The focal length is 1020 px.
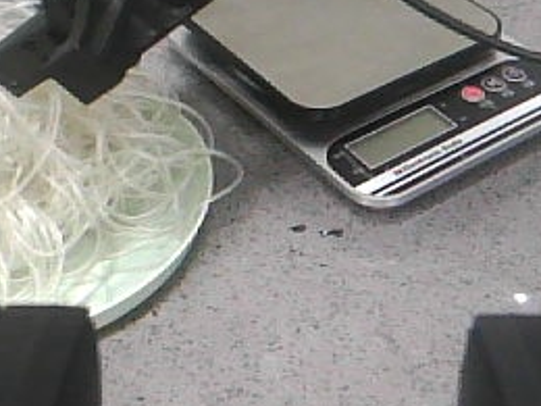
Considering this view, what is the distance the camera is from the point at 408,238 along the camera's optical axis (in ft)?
1.526

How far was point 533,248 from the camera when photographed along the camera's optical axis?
0.457 meters

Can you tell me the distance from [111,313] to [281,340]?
71 millimetres

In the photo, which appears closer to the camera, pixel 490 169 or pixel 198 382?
pixel 198 382

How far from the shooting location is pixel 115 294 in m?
0.432

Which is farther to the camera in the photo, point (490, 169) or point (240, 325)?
point (490, 169)

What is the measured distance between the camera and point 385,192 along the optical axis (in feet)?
1.511

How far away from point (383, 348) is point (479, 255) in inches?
2.73

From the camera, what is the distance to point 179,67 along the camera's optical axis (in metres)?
0.580

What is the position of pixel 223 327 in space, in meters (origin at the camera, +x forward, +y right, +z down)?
(0.432, -0.020, 0.052)

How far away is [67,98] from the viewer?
1.446 ft

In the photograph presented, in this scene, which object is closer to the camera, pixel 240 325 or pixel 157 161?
pixel 240 325

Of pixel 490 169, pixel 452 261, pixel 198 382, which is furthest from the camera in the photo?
pixel 490 169

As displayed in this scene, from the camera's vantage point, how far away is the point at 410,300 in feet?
1.434

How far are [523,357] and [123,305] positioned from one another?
0.333 metres

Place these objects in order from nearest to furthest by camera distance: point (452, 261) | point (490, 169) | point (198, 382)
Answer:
point (198, 382) < point (452, 261) < point (490, 169)

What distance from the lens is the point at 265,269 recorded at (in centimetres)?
45.6

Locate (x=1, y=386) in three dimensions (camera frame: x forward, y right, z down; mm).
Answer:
(96, -25, 17)

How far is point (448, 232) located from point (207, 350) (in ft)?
0.411

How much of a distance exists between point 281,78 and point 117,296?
0.145 meters

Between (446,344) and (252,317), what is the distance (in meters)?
0.081

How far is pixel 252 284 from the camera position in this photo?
45.0cm

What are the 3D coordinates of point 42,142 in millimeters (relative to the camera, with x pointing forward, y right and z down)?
(428, -95, -25)
